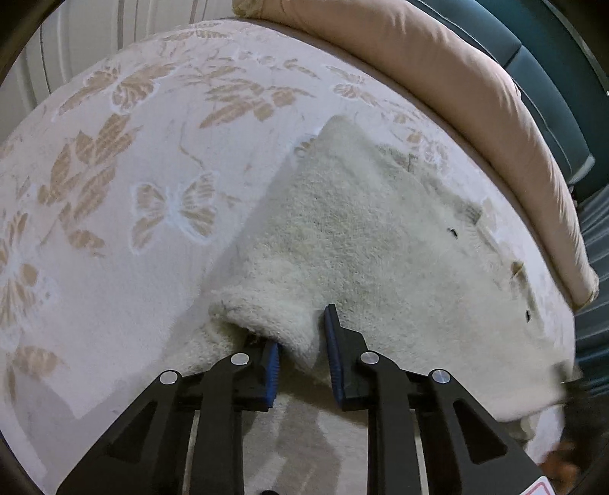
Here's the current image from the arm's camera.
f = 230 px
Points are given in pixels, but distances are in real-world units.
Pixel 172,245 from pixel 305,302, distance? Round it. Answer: ~3 inches
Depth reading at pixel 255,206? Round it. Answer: ~6 inches
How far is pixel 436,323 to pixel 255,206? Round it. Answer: ~6 inches
